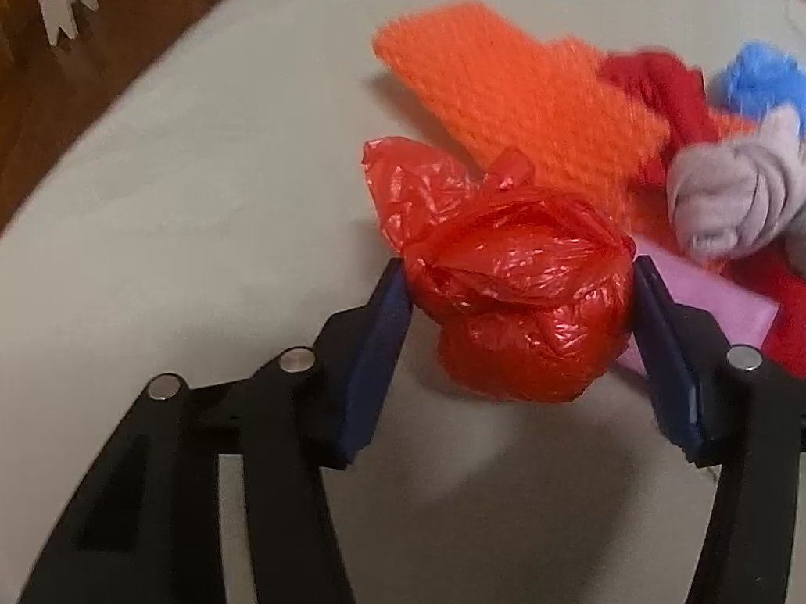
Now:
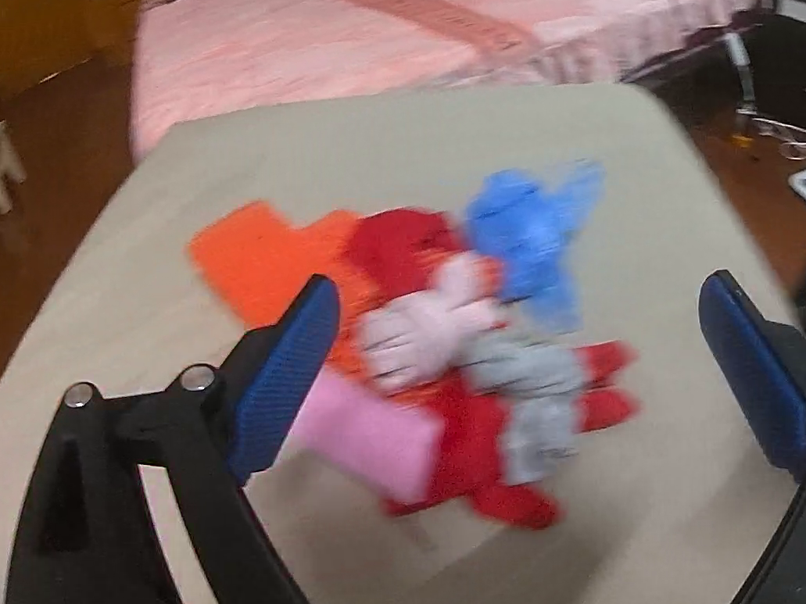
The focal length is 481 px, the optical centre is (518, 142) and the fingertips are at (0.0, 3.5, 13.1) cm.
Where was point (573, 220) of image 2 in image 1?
out of view
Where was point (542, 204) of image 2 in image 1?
out of view
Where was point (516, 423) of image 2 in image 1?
out of view
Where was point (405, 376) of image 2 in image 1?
[739, 237]
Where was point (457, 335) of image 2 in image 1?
[803, 197]
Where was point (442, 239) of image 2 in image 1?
[706, 98]
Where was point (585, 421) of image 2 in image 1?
out of view
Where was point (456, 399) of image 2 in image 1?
[782, 278]
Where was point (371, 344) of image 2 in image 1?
[714, 184]
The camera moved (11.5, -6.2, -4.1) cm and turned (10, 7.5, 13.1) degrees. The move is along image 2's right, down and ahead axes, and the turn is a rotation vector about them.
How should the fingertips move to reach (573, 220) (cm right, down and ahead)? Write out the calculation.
Match in image 1: out of view, so can't triangulate
Estimated depth ≈ 29.9 cm
Right of the camera = (x - centre x) · depth / focal length = (573 - 518) · 29.9 / 481 = 3.4 cm
Down from the camera = (y - centre y) · depth / focal length = (220 - 142) · 29.9 / 481 = 4.8 cm
From the fingertips = (right, down, depth) - fingertips = (3.4, 4.8, 29.9) - (0.0, 3.5, 13.1) = (3.4, 1.3, 16.8) cm
If I closed now, would that point be between the fingertips? no
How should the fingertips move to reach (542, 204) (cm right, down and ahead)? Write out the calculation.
Match in image 1: out of view, so can't triangulate
Estimated depth ≈ 29.9 cm
Right of the camera = (x - centre x) · depth / focal length = (542 - 518) · 29.9 / 481 = 1.5 cm
Down from the camera = (y - centre y) · depth / focal length = (204 - 142) · 29.9 / 481 = 3.9 cm
From the fingertips = (right, down, depth) - fingertips = (1.5, 3.9, 29.9) - (0.0, 3.5, 13.1) = (1.5, 0.4, 16.8) cm
If I closed now, would that point be between the fingertips? no
